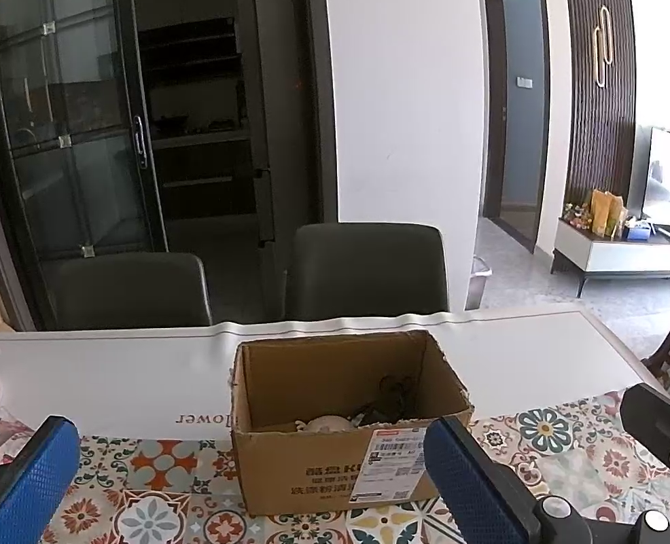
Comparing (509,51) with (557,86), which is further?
(509,51)

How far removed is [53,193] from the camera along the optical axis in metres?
1.50

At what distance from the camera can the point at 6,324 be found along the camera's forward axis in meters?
1.56

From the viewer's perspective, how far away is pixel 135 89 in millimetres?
1369

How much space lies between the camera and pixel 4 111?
1.28 m

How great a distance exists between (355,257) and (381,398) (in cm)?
47.5

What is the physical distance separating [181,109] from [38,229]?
198.6cm

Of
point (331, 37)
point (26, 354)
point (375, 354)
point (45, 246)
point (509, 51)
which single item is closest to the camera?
point (375, 354)

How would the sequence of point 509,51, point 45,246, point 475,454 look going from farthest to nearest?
point 509,51 → point 45,246 → point 475,454

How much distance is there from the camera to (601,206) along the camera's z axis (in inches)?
90.01

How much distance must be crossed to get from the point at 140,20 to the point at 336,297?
3195mm

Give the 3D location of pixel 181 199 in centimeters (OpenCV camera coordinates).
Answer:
(-127.7, -63.3, 333.7)

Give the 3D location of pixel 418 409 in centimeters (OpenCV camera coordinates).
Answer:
(11.7, 17.9, 53.2)

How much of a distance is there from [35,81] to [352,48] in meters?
1.28

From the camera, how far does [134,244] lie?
1677 millimetres

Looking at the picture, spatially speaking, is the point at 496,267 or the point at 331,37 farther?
the point at 496,267

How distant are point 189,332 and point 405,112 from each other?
1149 mm

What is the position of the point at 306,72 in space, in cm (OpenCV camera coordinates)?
(-8.2, -79.4, 152.9)

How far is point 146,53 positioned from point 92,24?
195.1 centimetres

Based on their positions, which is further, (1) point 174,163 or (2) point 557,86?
(1) point 174,163

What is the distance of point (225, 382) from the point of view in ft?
2.09

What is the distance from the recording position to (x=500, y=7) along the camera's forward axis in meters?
3.03

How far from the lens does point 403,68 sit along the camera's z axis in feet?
4.59
